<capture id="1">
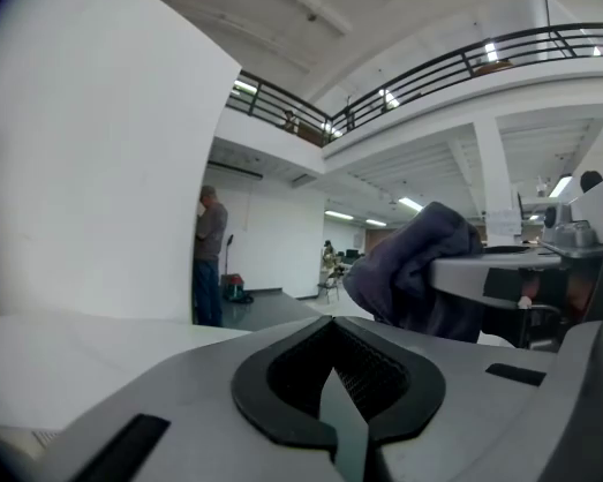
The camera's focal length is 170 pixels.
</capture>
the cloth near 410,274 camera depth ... 0.1 m
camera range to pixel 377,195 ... 3.8 m
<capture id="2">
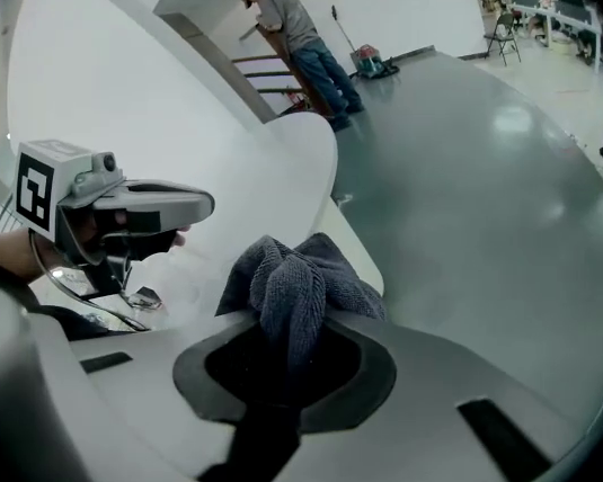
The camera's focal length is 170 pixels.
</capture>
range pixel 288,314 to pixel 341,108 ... 1.9 m
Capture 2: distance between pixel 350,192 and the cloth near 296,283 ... 1.2 m
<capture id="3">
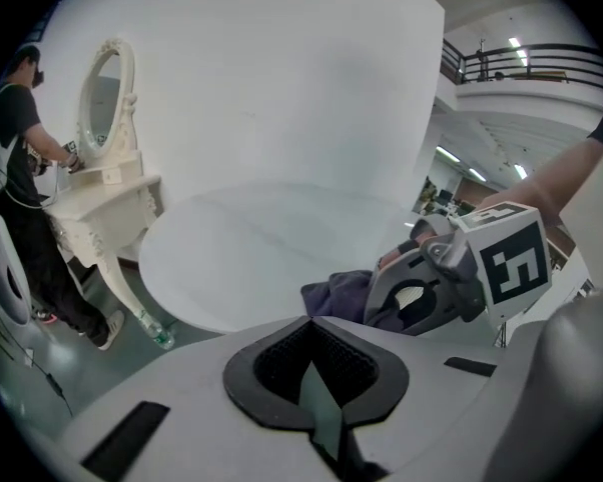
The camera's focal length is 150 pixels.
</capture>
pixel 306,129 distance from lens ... 0.5 m
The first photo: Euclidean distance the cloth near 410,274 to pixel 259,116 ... 3.0 m
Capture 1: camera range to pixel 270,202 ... 3.7 m
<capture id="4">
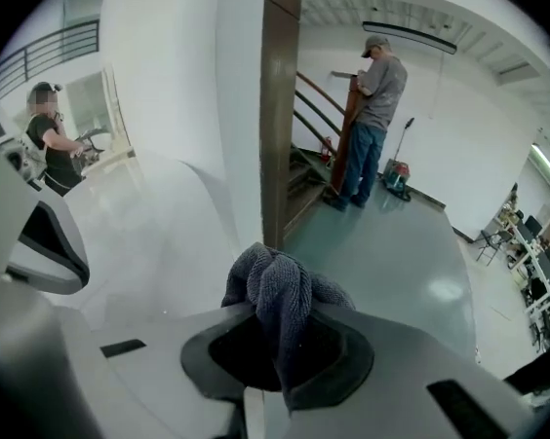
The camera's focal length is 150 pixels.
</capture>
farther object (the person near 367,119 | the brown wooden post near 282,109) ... the person
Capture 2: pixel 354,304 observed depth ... 0.1 m
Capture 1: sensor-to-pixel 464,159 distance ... 1.7 m
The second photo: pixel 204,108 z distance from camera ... 0.4 m
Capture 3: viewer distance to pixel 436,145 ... 2.6 m
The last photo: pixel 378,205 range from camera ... 1.6 m
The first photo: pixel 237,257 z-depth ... 3.5 m
